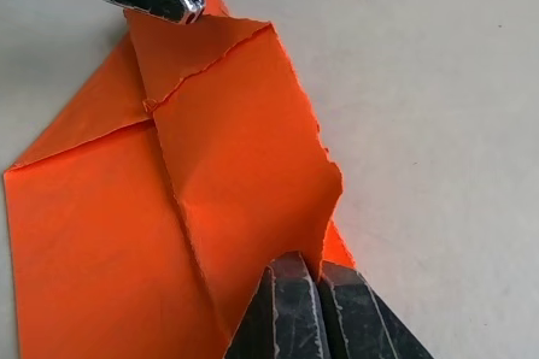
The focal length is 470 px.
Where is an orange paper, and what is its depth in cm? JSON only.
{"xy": [183, 170], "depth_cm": 12.1}
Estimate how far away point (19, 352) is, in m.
0.107
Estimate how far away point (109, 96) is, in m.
0.137
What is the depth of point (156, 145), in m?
0.129
